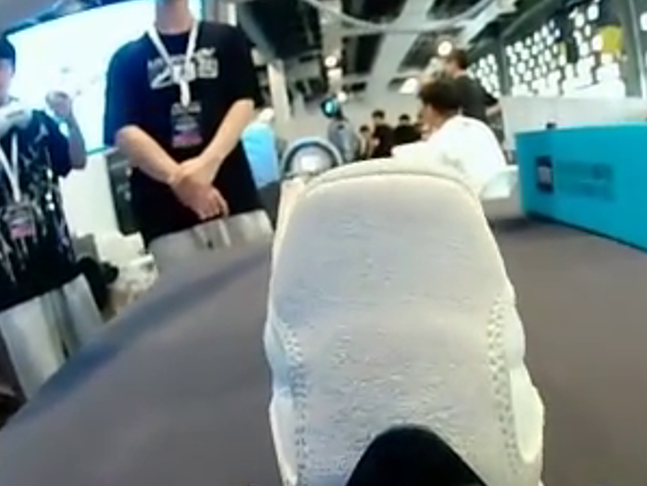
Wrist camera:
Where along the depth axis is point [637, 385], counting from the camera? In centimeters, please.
Approximately 18.5 centimeters.
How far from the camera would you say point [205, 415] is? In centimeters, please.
The depth is 25.8 centimeters.
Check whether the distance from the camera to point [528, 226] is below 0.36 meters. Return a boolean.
False
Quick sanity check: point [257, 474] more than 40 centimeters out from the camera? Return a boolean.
False
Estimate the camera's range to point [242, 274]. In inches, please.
That's 25.3 inches.
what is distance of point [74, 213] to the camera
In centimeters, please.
It's 379.9 centimeters away.
